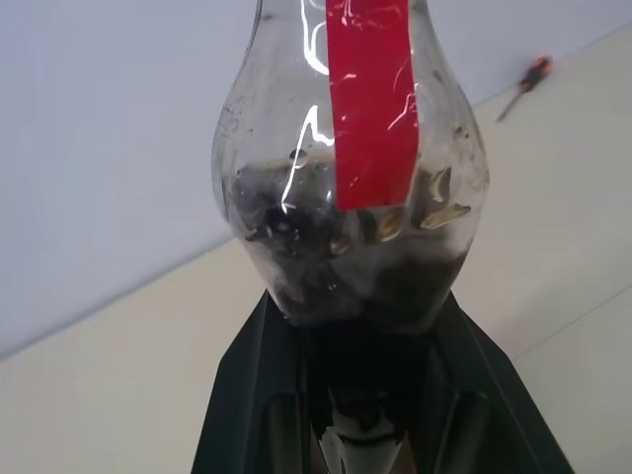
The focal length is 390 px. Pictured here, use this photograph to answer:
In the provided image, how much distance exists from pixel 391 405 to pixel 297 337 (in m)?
0.02

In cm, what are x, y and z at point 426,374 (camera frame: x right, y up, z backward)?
(1.9, -2.4, -6.7)

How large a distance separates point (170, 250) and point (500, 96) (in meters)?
0.52

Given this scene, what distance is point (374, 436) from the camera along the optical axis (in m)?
0.07

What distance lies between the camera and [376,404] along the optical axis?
0.07m

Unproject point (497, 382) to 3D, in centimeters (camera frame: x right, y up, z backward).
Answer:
(2.9, -2.3, -6.2)

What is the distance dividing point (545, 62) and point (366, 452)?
25.49 inches

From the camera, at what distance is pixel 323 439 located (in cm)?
7.7

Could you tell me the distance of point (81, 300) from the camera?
0.53 m

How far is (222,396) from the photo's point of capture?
6.1 centimetres

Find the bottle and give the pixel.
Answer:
(355, 197)

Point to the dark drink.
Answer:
(326,276)

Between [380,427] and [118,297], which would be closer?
[380,427]

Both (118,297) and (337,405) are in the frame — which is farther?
(118,297)

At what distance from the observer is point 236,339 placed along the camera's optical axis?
68mm

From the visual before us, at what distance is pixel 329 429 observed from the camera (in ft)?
0.24

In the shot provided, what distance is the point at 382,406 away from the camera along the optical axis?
0.07 m

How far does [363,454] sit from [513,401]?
0.103ft
